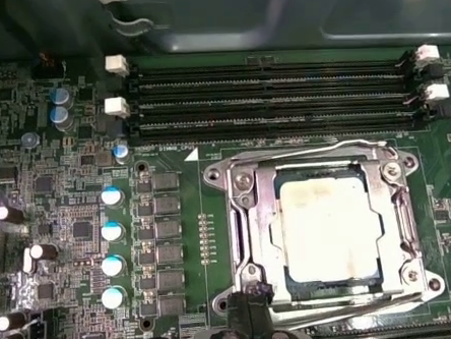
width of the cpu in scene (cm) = 4.5
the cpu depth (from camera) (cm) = 17.6
